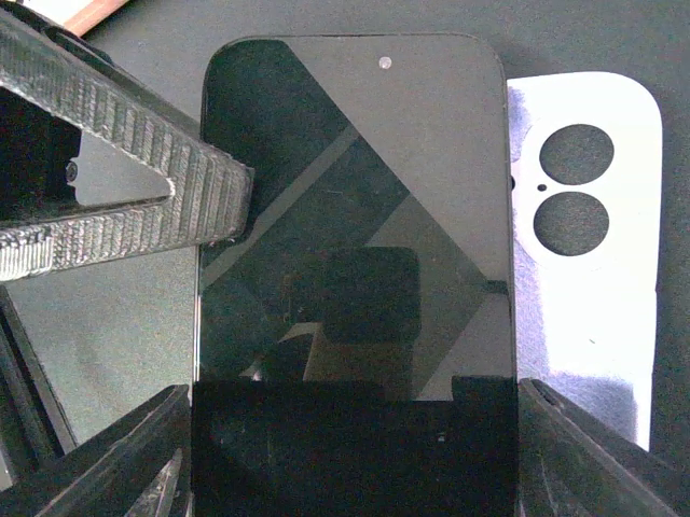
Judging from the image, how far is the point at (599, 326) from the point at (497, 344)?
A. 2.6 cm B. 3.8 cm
A. 2.6 cm
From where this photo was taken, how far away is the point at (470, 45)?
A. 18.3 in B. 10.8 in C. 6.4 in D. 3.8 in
D. 3.8 in
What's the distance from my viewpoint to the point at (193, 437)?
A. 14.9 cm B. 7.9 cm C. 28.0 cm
B. 7.9 cm
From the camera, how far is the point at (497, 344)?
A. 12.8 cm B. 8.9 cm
B. 8.9 cm
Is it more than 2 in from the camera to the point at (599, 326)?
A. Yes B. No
A. Yes
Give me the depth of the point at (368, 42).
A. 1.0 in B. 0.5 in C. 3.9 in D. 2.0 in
C. 3.9 in
